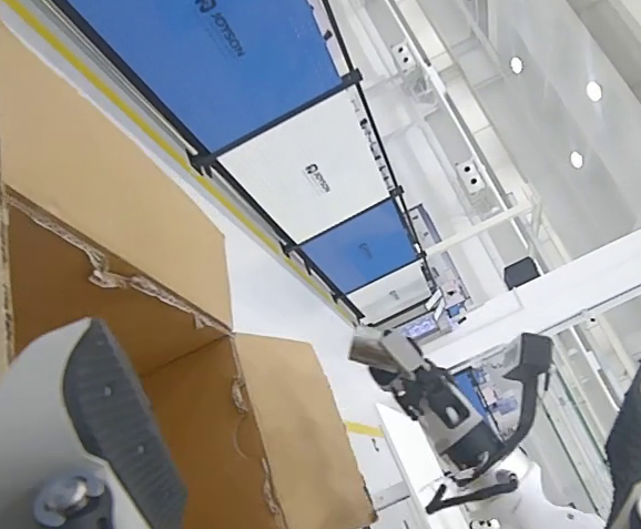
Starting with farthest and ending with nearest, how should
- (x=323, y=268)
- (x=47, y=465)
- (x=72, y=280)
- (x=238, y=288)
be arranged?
(x=323, y=268) → (x=238, y=288) → (x=72, y=280) → (x=47, y=465)

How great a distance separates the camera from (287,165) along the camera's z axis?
12.365 ft

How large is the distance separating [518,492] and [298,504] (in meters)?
0.20

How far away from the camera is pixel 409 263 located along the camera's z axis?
5.50 metres

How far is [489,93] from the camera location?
7.27 metres

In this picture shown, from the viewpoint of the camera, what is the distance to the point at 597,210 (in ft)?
20.77

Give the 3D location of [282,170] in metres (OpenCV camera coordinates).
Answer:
(-0.252, -0.637, 3.765)

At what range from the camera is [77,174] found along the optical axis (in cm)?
41.3

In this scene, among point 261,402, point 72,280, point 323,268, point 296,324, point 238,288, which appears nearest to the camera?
point 72,280

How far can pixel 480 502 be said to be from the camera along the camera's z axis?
43.7cm

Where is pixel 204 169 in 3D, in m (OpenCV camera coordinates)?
(-0.727, -0.598, 3.541)

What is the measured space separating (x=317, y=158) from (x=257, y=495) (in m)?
3.43

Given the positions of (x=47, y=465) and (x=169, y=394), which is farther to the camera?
(x=169, y=394)

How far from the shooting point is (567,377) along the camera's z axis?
20.363 feet

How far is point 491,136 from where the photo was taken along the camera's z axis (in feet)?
23.70

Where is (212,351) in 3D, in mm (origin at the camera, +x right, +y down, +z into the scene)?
(-111, 89, 554)

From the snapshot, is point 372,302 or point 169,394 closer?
point 169,394

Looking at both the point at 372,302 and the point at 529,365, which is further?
the point at 372,302

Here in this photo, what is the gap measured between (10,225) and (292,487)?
31.8 centimetres

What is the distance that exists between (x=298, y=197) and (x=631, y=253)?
336.9 centimetres

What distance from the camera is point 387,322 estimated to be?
6.34 metres

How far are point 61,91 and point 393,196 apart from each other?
410.7 cm
